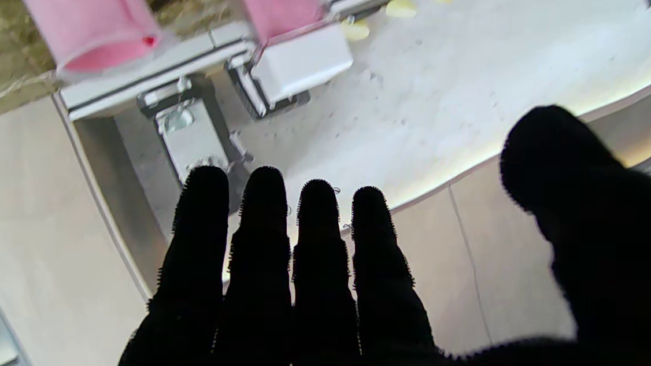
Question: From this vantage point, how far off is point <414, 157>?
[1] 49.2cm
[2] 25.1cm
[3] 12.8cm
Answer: 1

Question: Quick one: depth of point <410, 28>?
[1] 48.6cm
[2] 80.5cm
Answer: 1

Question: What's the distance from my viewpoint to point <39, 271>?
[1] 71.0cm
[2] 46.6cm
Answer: 2

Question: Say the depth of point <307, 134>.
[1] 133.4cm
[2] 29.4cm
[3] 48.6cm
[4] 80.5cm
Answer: 3

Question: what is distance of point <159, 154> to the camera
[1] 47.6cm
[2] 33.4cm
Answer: 1

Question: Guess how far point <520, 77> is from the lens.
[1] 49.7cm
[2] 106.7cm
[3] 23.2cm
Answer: 1

